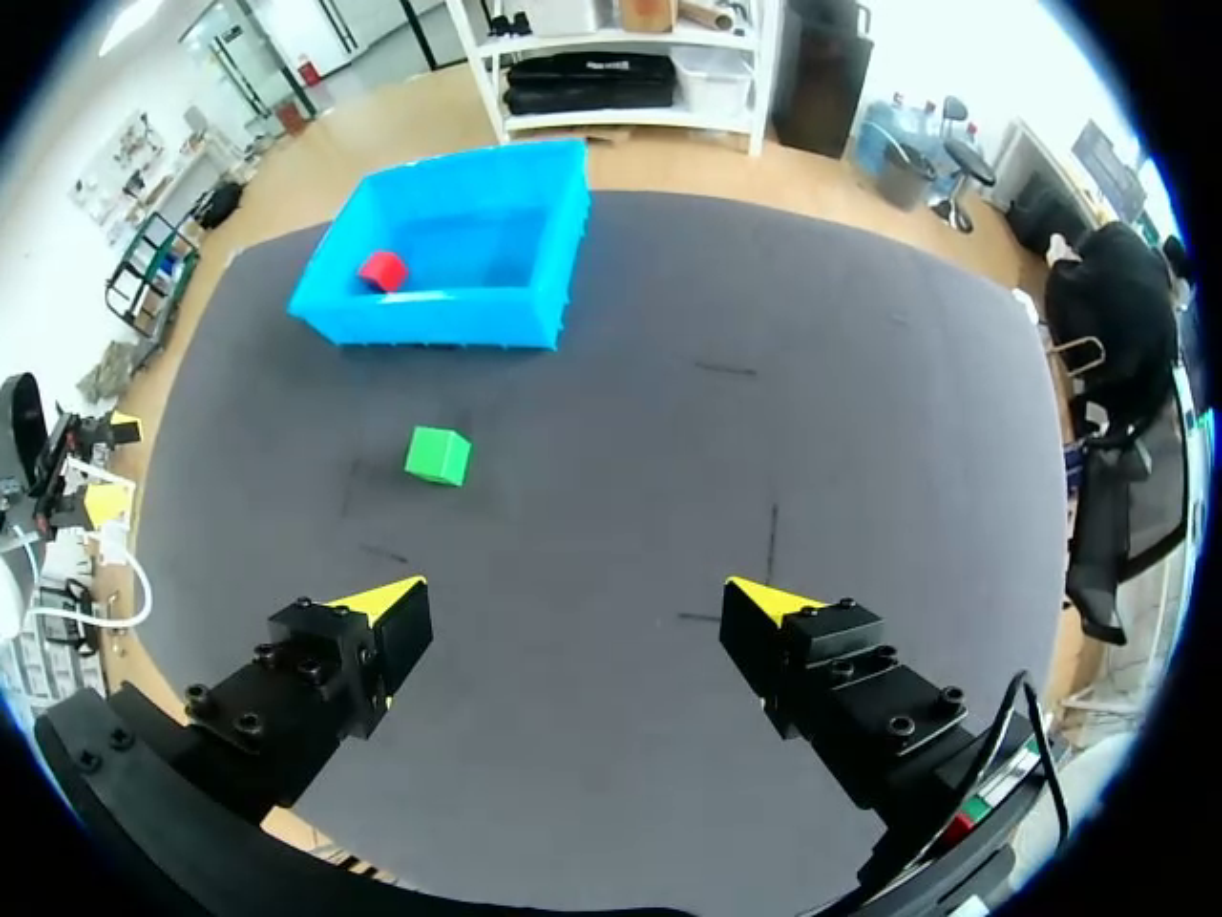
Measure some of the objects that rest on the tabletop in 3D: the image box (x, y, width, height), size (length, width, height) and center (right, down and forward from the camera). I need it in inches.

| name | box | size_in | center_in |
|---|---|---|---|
| green cube | [405, 426, 67, 61] | [1.4, 1.3, 1.1] | [-4.3, 0.0, 9.8] |

